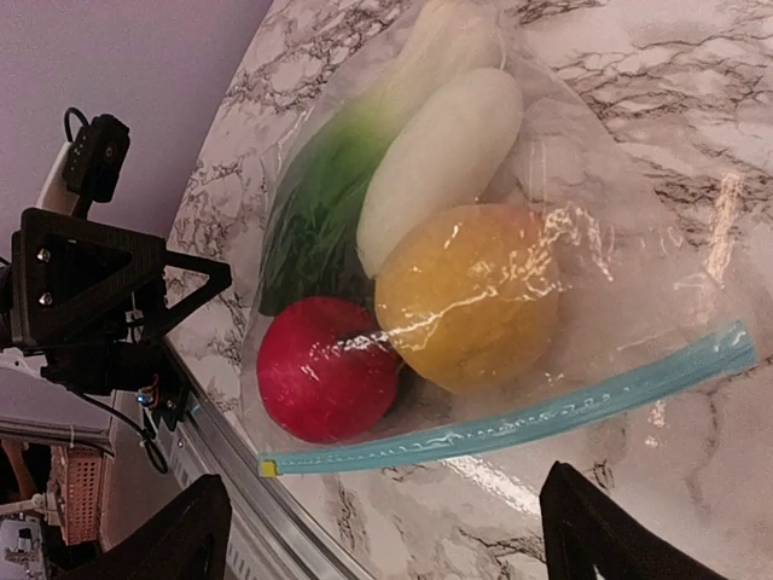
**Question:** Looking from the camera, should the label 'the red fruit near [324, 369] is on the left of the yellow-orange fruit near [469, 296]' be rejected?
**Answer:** no

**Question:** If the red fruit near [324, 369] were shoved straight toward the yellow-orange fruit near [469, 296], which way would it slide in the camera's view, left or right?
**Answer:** right

